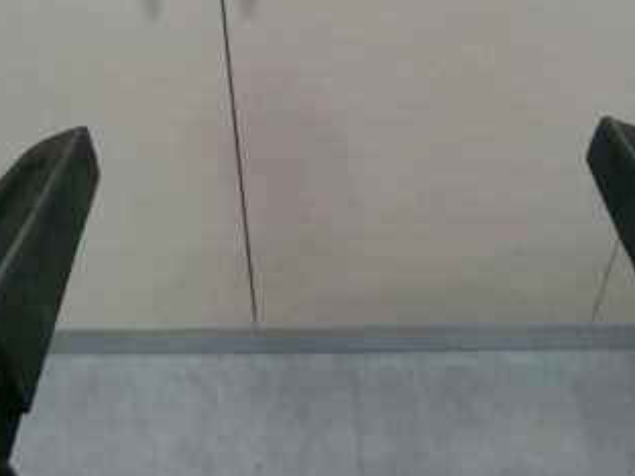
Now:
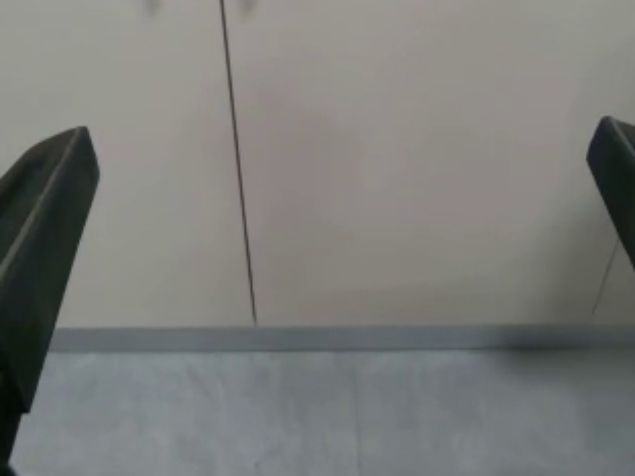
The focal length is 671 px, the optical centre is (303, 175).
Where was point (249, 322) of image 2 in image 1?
[250, 324]
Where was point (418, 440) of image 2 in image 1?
[418, 441]
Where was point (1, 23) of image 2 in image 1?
[2, 25]
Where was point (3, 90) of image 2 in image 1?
[4, 92]
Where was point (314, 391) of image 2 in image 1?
[315, 393]
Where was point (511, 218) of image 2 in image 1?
[512, 220]
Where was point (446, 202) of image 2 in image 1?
[447, 204]
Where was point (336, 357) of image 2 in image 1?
[337, 358]
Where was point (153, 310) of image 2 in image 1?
[154, 311]
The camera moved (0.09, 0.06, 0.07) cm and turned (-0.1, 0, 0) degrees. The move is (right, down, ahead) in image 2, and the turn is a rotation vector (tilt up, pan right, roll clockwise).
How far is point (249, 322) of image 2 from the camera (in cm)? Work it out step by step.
In image 1: (250, 324)
Lens distortion: small
Without the rotation = (250, 324) rotated by (0.1, 0, 0) degrees = (250, 323)
Disparity in x = 250 - 249 = 1 px, too small to triangulate
Depth ≈ 81.3 cm
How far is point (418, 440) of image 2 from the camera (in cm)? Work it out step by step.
In image 1: (418, 441)
Lens distortion: small
Without the rotation = (418, 441) rotated by (0.1, 0, 0) degrees = (418, 440)
Disparity in x = 418 - 418 = 0 px, too small to triangulate
Depth ≈ 79.5 cm
